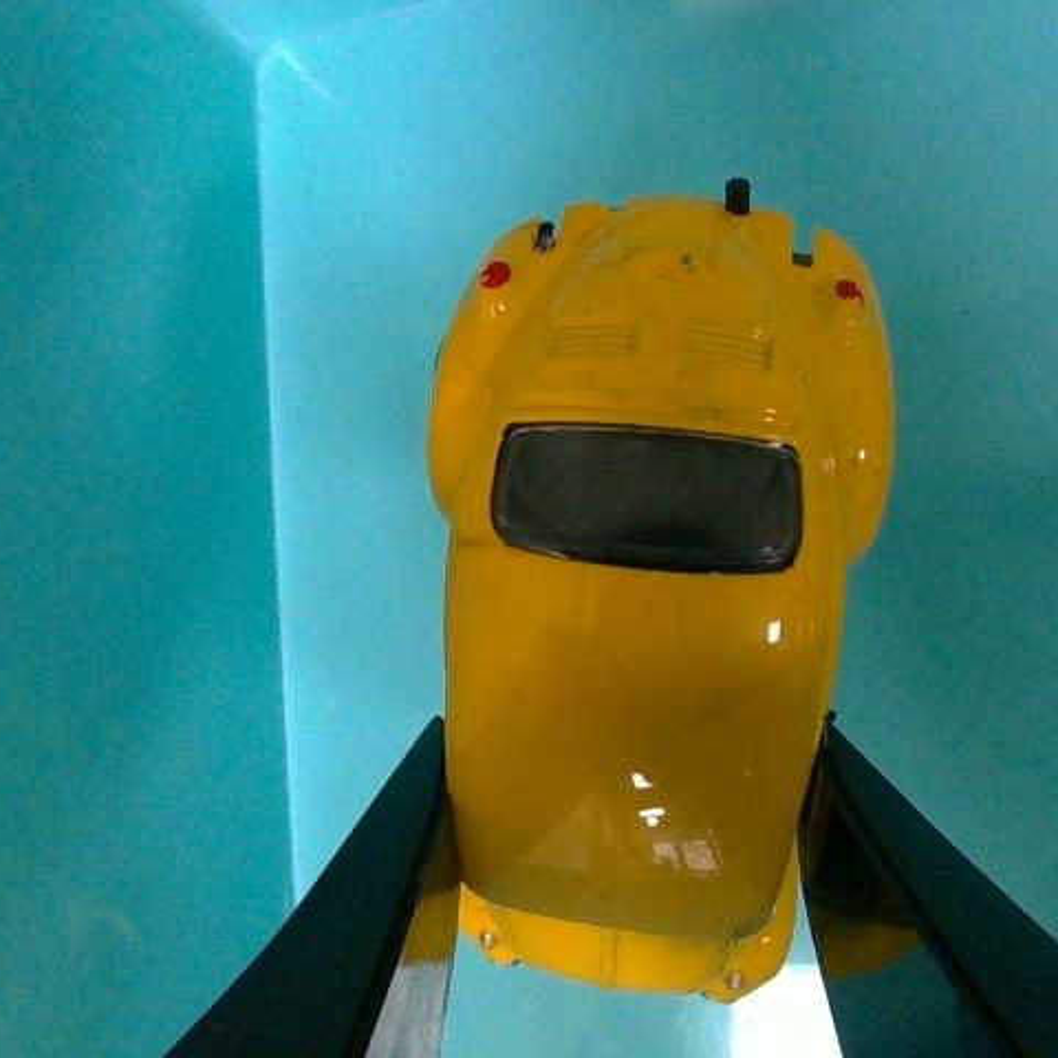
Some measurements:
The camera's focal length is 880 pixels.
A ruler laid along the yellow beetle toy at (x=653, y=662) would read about eight centimetres.
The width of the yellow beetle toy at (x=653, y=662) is three centimetres.
